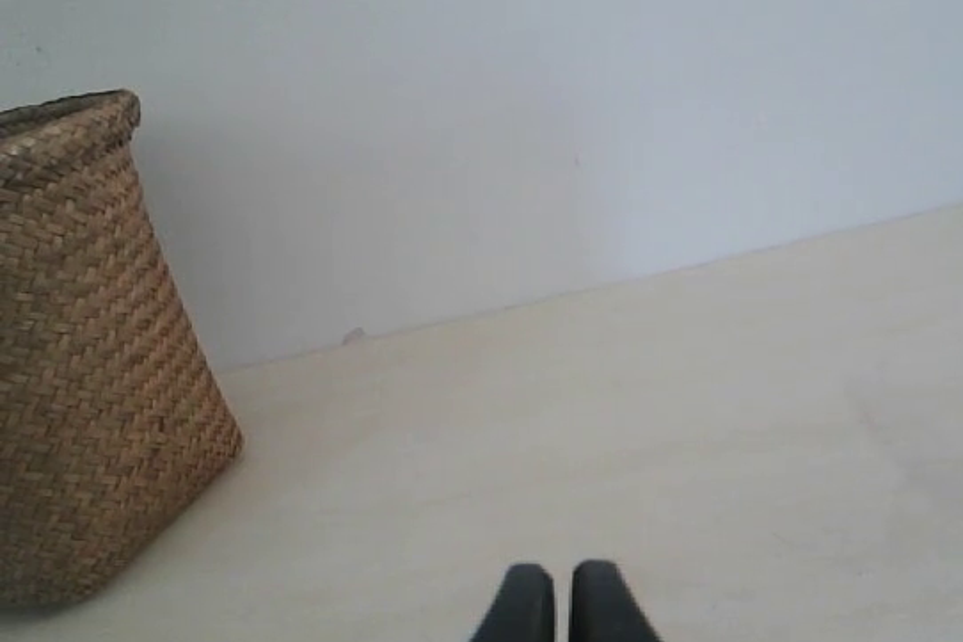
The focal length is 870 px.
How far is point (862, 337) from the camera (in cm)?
54.6
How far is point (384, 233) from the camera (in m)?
0.682
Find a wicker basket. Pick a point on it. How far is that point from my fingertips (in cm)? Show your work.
Where the fingertips would meet: at (559, 622), depth: about 12.0 cm
Wicker basket: at (89, 356), depth: about 47.2 cm
Ahead = object depth - fingertip depth = 47.2 - 12.0 = 35.2 cm
Right of the fingertips: about -25.3 cm
Down from the fingertips: about -5.0 cm
Straight-line distance = sqrt(ahead^2 + right^2 + down^2) = sqrt(35.2^2 + (-25.3)^2 + (-5.0)^2) = 43.6 cm
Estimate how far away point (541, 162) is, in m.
0.657
